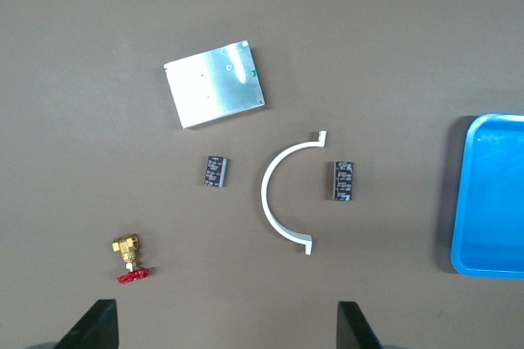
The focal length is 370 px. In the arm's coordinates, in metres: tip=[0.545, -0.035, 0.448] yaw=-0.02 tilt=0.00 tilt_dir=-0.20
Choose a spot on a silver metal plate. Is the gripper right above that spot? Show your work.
Silver metal plate: at (214, 84)
Going straight down, the gripper lands at: (243, 193)
Error right in the picture ≈ -0.038 m
Error up in the picture ≈ 0.171 m
Picture right, in the arm's axes = (cos(yaw), sin(yaw)) = (cos(-0.02), sin(-0.02)) = (1.000, -0.020)
Picture up, in the arm's axes = (-sin(yaw), cos(yaw)) = (0.020, 1.000)
Move = error right × picture right + error up × picture up = -0.038 × (1.000, -0.020) + 0.171 × (0.020, 1.000) = (-0.035, 0.172) m
New position = tip + move = (0.545, -0.035) + (-0.035, 0.172) = (0.510, 0.137) m
Distance to move = √((-0.035)² + 0.172²) = 0.176 m
Lined up (within 0.02 m)? 0.176 ≥ 0.02, so no
